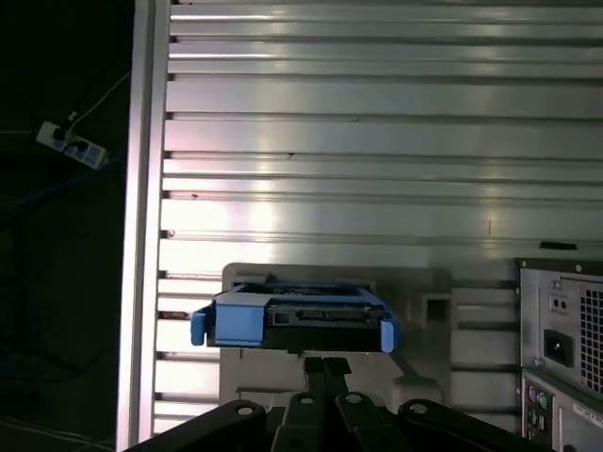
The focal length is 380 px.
From the surface at <535, 252>, how far is the disk at <292, 317> (cm)?
They're about 27.6 cm apart.
How far away does the surface at <535, 252> sit from the point where this was shot (cm)?
I'd say 35.7 cm.
Estimate how far from the lens the disk at <292, 317> is. I need it in cm.
I'd estimate 20.8 cm.
Quick check: how far is the surface at <91, 72> from the surface at <528, 371> (cm)?
It's about 140.6 cm.
What's the depth of the surface at <356, 358> in this frame (cm)?
Close to 34.1 cm.
